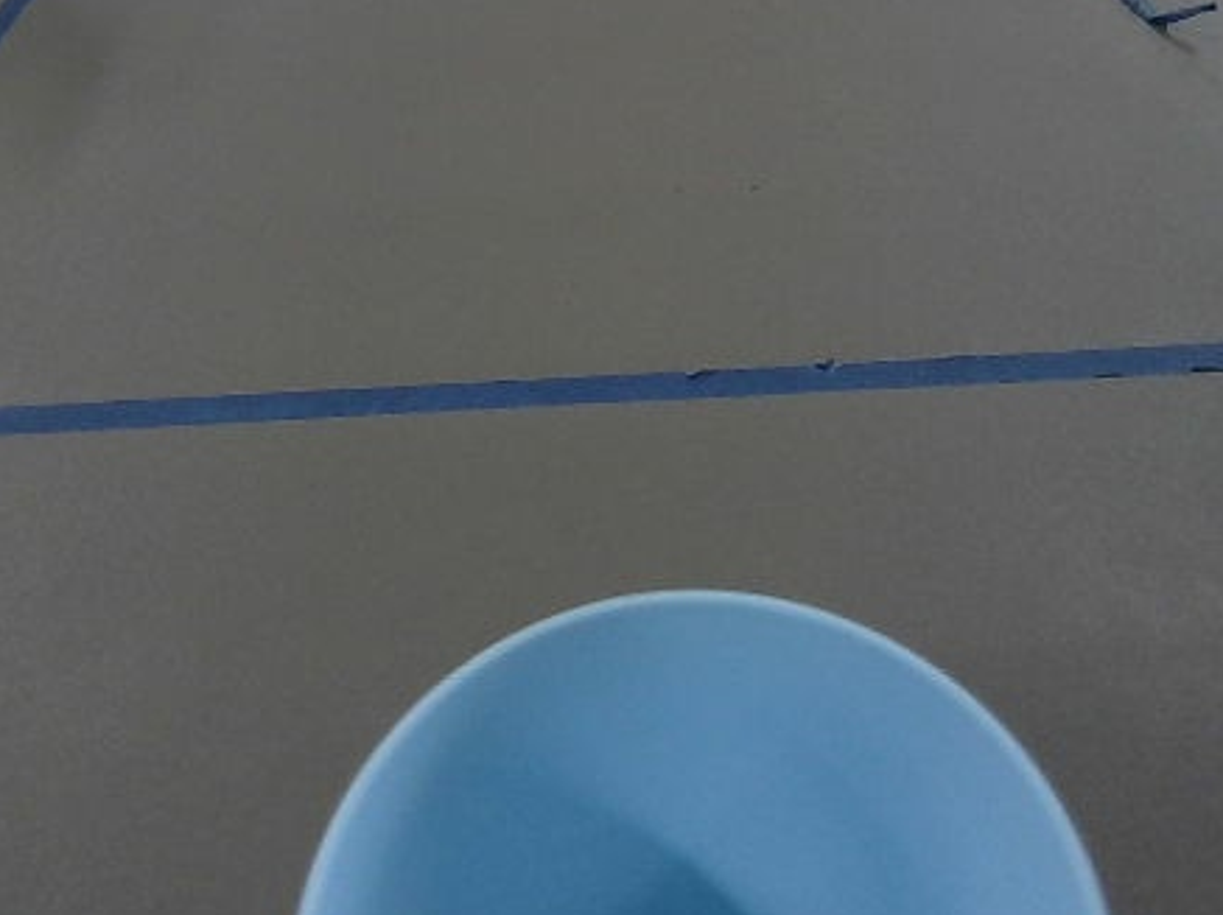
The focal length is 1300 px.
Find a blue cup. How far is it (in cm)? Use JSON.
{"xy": [670, 796], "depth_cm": 16.4}
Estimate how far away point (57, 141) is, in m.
0.407
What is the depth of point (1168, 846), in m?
0.217
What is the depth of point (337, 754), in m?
0.237
